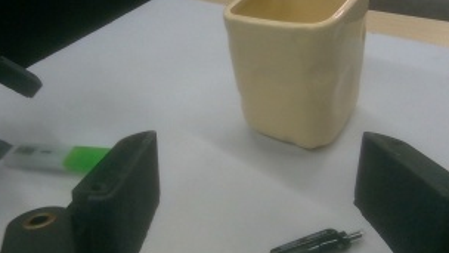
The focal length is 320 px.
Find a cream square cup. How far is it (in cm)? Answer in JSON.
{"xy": [266, 22], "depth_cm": 19.9}
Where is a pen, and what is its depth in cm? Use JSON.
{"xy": [330, 241], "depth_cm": 19.4}
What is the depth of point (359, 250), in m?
0.198
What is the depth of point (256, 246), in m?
0.213
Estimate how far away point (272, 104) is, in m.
0.243
